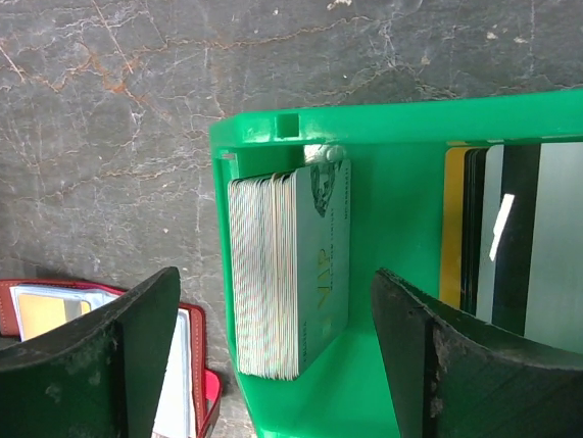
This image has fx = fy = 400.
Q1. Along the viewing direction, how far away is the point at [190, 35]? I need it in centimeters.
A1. 20.9cm.

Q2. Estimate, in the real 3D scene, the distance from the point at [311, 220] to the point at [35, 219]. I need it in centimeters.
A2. Roughly 22.7cm.

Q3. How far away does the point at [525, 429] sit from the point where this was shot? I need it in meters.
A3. Estimated at 0.060m.

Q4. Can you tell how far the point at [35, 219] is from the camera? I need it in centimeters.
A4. About 28.0cm from the camera.

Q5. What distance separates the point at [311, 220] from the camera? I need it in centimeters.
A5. I'd estimate 15.9cm.

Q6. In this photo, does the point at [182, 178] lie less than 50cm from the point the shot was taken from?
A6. Yes.

